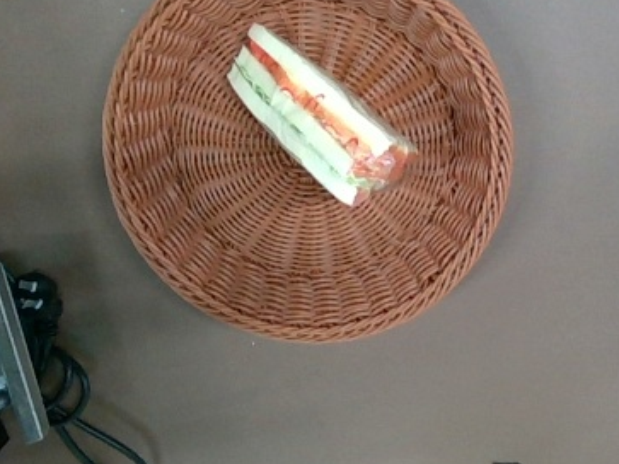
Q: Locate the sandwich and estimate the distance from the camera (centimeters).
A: [321, 116], 45.1 centimeters
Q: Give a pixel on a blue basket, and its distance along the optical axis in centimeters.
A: blue basket not visible
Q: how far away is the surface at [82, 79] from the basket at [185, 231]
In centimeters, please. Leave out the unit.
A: 13.9
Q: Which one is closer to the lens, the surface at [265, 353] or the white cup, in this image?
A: not in this picture
